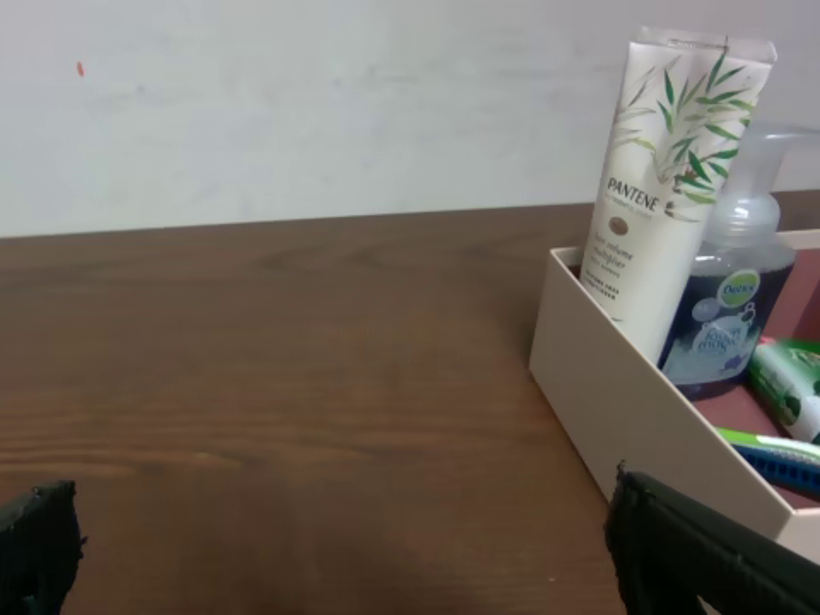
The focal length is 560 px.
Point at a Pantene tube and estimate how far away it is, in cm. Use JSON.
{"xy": [667, 171], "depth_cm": 24.6}
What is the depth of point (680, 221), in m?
0.248
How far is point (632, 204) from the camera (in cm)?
26.3
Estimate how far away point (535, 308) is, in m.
0.447
